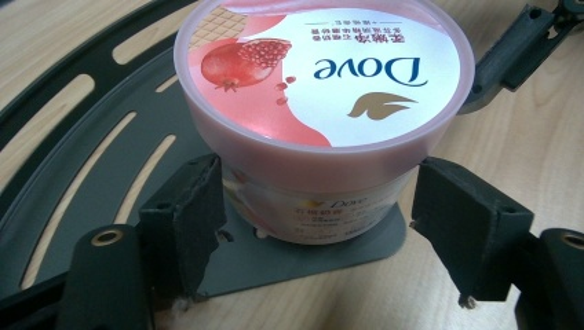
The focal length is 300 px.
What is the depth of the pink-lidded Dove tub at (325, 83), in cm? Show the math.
Actual span ≈ 6.4 cm
Opposite edges: (194, 122), (449, 122)
Span in pixels = 449 - 194 = 255 px
Depth = focal length * actual span / span in pixels = 300 * 6.4 / 255 = 7.5 cm
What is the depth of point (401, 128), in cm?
6.8
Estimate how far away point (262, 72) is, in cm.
7.7
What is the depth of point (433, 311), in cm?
12.6
